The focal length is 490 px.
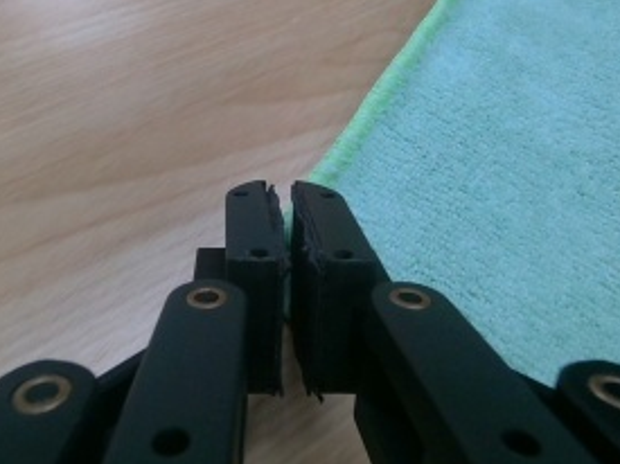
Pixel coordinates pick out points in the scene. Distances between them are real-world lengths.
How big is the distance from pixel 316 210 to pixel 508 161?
0.202 feet

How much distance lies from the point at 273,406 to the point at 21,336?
0.054 metres

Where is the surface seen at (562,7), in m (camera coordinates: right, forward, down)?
(0.083, 0.175, -0.075)

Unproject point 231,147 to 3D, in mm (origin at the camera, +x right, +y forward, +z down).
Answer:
(-21, 125, -22)

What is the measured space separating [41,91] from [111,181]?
34mm

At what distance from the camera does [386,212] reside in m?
0.111

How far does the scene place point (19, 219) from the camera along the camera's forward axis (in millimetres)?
104

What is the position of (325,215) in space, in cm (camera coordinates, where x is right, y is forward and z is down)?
(0.3, 9.2, -0.3)

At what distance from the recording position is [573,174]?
0.131 m

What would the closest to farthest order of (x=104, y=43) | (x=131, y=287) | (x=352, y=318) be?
(x=352, y=318) < (x=131, y=287) < (x=104, y=43)

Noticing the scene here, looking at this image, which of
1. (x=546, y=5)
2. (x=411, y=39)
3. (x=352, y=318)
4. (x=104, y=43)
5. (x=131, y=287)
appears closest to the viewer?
(x=352, y=318)

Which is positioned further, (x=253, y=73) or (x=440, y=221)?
(x=253, y=73)

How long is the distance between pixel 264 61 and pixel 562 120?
0.083m

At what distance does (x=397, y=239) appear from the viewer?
0.107 meters

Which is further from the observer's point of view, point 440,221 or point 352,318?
point 440,221

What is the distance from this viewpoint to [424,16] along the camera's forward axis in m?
0.161

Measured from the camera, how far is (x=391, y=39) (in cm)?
15.4

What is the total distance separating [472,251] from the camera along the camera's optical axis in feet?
0.362

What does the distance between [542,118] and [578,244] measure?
0.042 m

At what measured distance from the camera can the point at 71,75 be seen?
0.405 ft

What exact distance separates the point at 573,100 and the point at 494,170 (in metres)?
0.043

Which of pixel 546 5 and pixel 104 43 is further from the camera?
pixel 546 5

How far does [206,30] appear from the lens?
5.53 inches
